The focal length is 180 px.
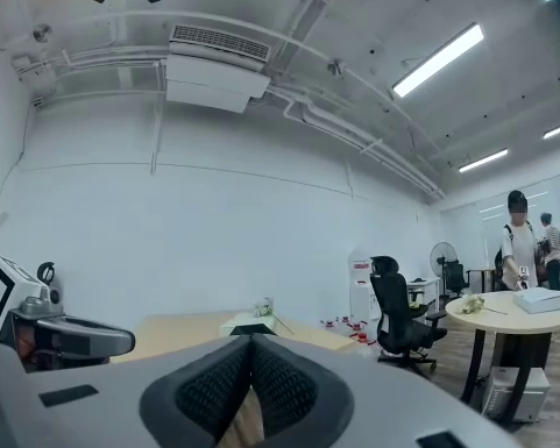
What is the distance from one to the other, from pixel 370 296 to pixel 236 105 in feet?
8.506

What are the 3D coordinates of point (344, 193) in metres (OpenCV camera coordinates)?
(0.908, -0.435, 2.483)

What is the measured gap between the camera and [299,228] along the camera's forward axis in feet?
6.419

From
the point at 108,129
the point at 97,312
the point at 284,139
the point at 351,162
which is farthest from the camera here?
the point at 351,162

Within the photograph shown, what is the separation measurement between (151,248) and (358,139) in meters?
2.779

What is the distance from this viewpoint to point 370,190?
286.2cm

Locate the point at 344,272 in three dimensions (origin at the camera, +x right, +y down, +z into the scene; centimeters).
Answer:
(80.9, 59.2, 211.2)

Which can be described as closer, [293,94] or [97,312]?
[97,312]

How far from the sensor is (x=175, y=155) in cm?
151.8

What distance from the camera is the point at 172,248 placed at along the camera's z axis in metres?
1.297

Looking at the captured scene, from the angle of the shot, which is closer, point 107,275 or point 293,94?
point 107,275

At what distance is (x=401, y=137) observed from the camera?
3.079m

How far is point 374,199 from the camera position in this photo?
283.8 cm

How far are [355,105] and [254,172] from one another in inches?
75.80

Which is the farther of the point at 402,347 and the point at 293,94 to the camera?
the point at 293,94

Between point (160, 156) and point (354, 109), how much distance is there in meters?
2.627

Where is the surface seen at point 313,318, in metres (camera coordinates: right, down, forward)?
(0.391, 1.009, 1.750)

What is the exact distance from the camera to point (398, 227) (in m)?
3.050

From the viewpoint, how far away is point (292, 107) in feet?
6.471

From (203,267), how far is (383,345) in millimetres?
1725

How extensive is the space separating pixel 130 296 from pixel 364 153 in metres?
3.283

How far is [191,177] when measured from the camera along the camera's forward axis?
154.0cm

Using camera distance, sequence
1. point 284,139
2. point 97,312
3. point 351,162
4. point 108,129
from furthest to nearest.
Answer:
1. point 351,162
2. point 284,139
3. point 108,129
4. point 97,312
